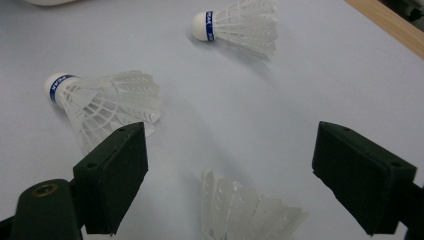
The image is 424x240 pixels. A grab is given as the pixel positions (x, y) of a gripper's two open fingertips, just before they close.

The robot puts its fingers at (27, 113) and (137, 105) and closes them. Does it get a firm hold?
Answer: No

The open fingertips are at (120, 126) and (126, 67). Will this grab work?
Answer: Yes

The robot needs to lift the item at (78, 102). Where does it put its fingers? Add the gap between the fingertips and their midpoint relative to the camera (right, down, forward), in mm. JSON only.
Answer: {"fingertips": [[42, 100], [164, 94]], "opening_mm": 89, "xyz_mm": [-82, -18, 168]}

